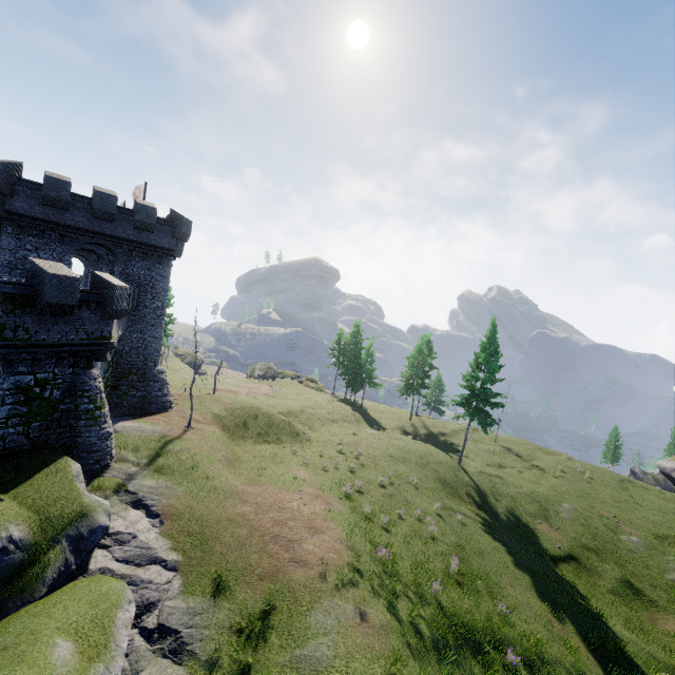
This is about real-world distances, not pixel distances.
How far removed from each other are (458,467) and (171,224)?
34.0 meters

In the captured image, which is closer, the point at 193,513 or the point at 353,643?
the point at 353,643

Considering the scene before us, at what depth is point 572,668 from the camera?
15.5m

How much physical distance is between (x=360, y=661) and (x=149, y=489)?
1237cm

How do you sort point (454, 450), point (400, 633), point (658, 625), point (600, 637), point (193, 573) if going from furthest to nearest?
point (454, 450)
point (658, 625)
point (600, 637)
point (193, 573)
point (400, 633)

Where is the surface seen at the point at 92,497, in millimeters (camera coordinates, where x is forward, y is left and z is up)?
(14102, 10246, -6676)

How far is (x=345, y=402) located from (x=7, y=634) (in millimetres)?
39793

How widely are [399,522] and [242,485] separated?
402 inches

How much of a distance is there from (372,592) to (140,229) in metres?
26.7

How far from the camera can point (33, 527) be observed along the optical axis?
12.2m

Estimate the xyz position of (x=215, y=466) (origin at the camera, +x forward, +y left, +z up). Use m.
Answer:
(20.44, 7.38, -7.82)

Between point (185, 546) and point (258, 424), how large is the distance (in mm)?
15976

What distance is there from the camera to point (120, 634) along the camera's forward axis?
32.4 feet

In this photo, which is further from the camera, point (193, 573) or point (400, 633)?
point (193, 573)

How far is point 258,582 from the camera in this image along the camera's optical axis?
13.2 meters

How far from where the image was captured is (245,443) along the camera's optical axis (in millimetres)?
27219

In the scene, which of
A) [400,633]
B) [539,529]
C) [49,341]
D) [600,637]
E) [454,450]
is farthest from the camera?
[454,450]

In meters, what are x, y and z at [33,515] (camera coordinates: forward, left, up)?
(12.62, 11.38, -6.64)

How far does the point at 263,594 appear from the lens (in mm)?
12664

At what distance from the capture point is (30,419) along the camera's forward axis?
1544 cm

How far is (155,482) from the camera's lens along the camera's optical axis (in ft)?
57.7

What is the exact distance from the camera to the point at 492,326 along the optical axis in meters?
33.4

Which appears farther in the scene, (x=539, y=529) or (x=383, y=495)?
(x=539, y=529)
